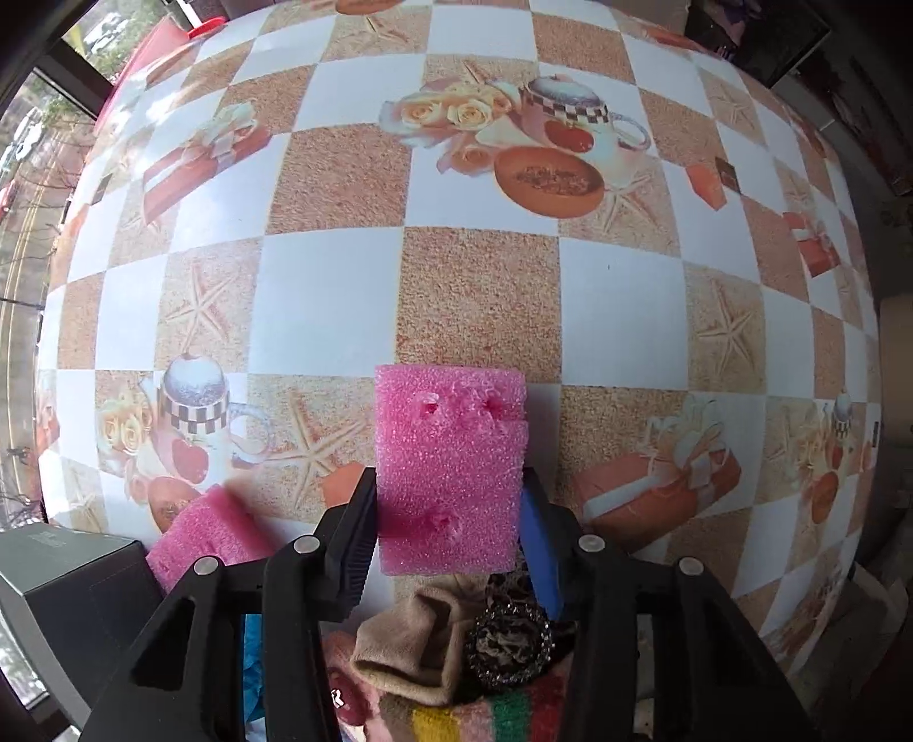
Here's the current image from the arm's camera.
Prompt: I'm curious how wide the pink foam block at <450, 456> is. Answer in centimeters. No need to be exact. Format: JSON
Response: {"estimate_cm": 4}

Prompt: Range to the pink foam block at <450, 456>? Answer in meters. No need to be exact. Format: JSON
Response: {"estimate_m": 0.10}

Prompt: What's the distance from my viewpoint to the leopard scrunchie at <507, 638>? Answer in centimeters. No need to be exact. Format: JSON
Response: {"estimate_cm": 10}

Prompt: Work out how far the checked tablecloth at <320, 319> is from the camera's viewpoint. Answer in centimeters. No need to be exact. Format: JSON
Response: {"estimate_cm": 13}

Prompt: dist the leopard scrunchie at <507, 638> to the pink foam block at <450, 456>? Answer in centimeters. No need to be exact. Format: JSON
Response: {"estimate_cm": 7}

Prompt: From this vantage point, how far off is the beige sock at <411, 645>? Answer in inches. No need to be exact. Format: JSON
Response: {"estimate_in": 4}

